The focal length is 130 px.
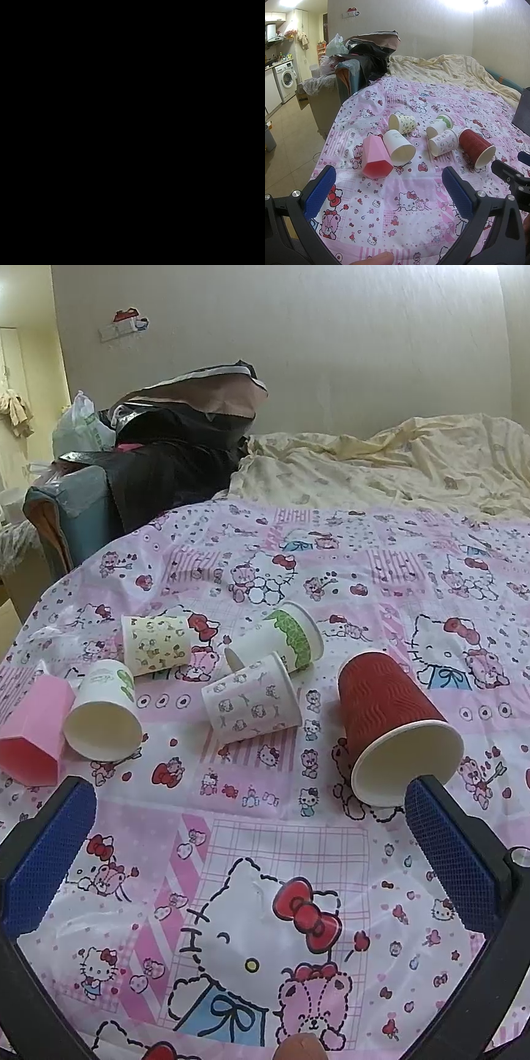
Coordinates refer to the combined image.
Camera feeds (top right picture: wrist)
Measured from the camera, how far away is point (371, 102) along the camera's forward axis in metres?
0.513

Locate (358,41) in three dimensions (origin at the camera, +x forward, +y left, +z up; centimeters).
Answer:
(98.4, 37.2, 92.8)

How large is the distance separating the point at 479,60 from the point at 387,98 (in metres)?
1.709

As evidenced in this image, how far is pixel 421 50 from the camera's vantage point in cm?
141.2

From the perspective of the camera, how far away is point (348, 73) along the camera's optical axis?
46.1cm

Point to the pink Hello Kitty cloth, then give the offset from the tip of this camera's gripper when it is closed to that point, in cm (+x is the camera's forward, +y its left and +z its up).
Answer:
(408,204), offset (10.7, -3.5, -12.0)

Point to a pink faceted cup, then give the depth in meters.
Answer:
(375,157), 0.250 meters

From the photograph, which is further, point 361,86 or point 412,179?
point 361,86

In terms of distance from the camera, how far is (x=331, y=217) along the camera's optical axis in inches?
6.76

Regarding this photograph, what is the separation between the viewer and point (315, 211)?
0.061m

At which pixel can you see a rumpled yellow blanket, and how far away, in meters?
(448, 67), 1.242 meters

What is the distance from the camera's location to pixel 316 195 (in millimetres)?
66

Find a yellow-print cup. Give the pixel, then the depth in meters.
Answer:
[403,123], 0.370 meters

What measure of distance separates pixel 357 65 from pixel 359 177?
542 millimetres

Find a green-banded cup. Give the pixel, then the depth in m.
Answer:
(440, 125), 0.387 m

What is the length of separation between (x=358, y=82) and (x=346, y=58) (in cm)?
23.9

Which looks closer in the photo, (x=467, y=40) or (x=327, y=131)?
(x=327, y=131)

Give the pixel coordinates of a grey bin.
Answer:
[266,137]

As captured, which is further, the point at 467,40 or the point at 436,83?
the point at 467,40

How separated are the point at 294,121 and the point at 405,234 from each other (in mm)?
1818

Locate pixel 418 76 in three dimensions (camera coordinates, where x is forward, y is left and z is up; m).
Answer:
(1.044, -0.196, 0.500)

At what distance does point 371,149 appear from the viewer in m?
0.269

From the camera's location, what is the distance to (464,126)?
1.582 feet
